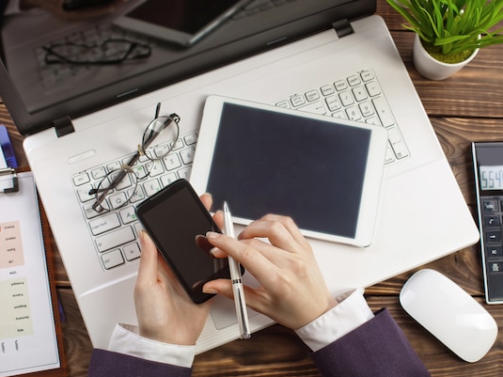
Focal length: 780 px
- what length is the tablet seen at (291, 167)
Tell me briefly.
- That's around 20.0 centimeters.
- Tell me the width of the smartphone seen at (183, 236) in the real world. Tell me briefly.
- Approximately 6.3 centimeters.
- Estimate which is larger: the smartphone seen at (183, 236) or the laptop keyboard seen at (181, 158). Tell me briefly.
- The laptop keyboard, in real size.
